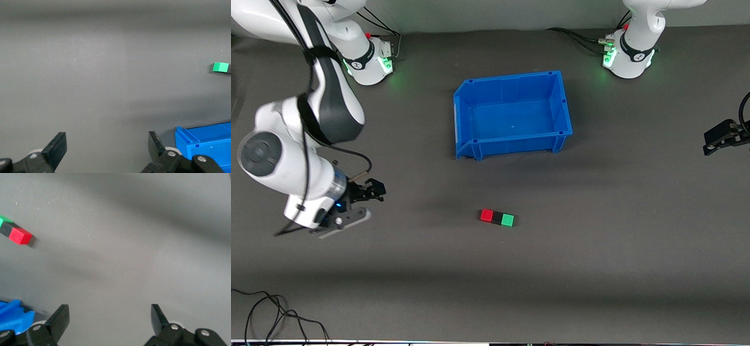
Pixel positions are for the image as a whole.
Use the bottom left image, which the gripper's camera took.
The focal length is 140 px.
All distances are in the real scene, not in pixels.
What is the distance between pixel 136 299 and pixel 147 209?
0.276 meters

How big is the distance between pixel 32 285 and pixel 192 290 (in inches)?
20.01

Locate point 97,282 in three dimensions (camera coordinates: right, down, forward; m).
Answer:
(-0.058, 0.070, 0.439)

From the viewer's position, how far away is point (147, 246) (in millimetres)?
418

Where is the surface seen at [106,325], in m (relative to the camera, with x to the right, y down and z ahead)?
(-0.033, 0.216, 0.457)

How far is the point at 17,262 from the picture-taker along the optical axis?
439 mm

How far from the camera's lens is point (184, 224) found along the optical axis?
0.407 metres

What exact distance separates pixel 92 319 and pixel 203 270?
385 millimetres

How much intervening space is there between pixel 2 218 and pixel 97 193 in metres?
0.287

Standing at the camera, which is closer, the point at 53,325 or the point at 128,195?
the point at 53,325

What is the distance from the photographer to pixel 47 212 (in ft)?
1.359

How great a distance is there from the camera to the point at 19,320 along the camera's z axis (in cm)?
37.6

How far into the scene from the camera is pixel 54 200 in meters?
0.409

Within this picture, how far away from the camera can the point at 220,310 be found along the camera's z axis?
44.1cm

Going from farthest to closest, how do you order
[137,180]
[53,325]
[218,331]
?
[218,331], [137,180], [53,325]

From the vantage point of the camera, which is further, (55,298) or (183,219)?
(55,298)

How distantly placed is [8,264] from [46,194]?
0.829ft

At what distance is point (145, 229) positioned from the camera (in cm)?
41.3

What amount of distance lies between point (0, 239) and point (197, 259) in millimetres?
609

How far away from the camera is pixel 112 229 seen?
41.5 cm

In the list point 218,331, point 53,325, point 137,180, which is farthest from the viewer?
point 218,331

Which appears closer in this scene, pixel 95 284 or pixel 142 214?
pixel 142 214

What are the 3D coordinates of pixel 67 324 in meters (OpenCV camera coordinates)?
(-0.052, 0.069, 0.149)
